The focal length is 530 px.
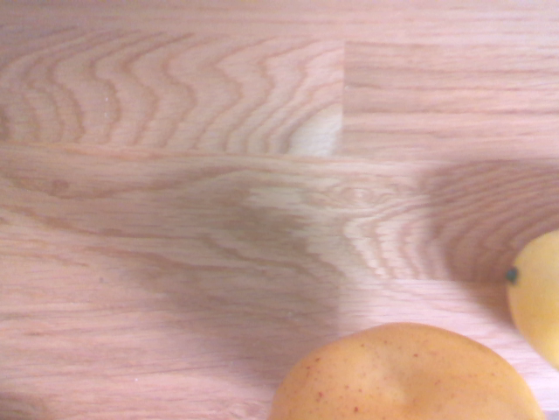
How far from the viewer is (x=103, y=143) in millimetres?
235

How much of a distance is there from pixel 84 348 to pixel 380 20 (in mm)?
195

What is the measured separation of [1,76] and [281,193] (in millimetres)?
133

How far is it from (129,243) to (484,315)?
0.526ft

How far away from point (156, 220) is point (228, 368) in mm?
74

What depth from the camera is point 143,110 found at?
0.233m

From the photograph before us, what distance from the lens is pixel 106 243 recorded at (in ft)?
0.786

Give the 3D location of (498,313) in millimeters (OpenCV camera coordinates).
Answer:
(95, 48, 235)

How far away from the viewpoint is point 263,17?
0.224 m

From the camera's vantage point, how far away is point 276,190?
0.762ft

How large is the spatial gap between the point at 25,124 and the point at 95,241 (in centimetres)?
6.0

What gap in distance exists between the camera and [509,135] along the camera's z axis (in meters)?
0.225

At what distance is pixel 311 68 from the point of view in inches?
8.89

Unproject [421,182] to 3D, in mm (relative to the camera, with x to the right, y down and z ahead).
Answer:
(61, -10, 229)

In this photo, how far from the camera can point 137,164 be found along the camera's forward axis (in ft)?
0.771

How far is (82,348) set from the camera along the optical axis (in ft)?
0.804

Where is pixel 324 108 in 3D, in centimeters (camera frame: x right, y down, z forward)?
(1.9, -4.2, 22.7)

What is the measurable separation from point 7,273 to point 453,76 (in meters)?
0.214
